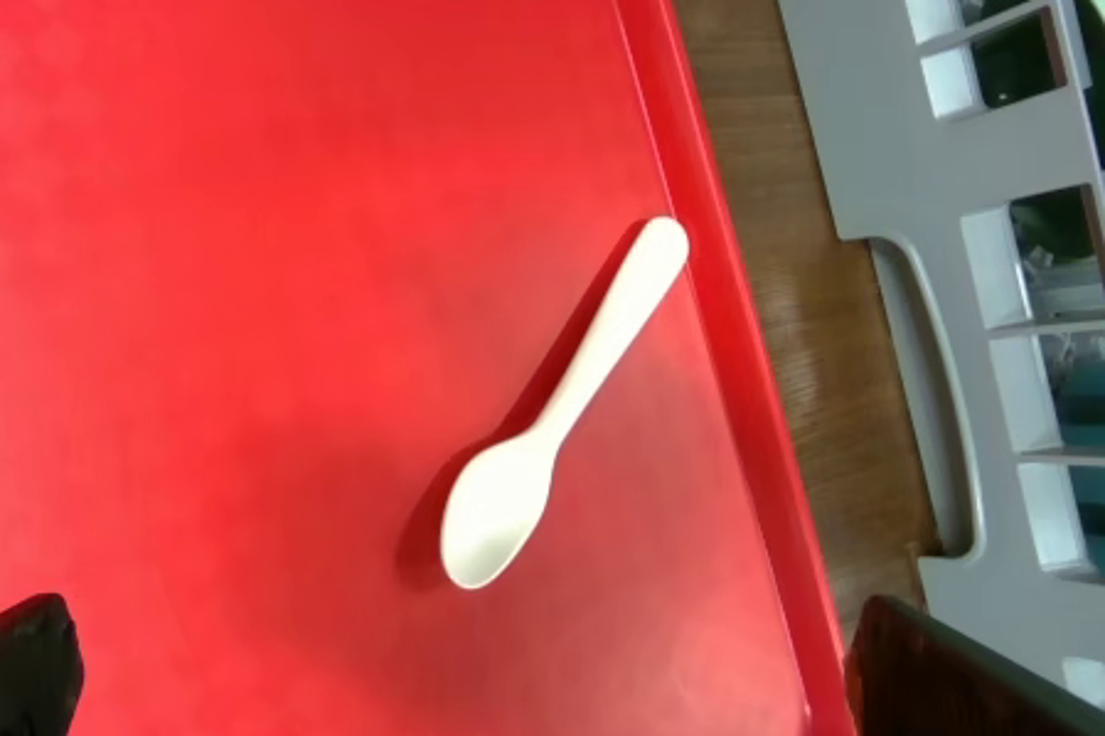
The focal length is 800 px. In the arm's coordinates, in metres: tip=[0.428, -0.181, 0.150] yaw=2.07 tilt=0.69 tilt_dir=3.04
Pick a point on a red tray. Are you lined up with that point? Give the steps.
Red tray: pixel (171, 188)
Where the gripper would land if lowered vertically: (245, 511)
Error right in the picture: about -0.024 m
Error up in the picture: about 0.095 m
Picture right, in the arm's axes = (cos(yaw), sin(yaw)) = (cos(2.07), sin(2.07)) = (-0.479, 0.878)
Picture up, in the arm's axes = (-sin(yaw), cos(yaw)) = (-0.878, -0.479)
Move = error right * picture right + error up * picture up = -0.024 * (-0.479, 0.878) + 0.095 * (-0.878, -0.479) = (-0.072, -0.067) m
New position = tip + move = (0.428, -0.181) + (-0.072, -0.067) = (0.356, -0.248) m
Distance to move = sqrt((-0.072)^2 + (-0.067)^2) = 0.098 m
Lined up (within 0.02 m)? 0.098 >= 0.02, so no
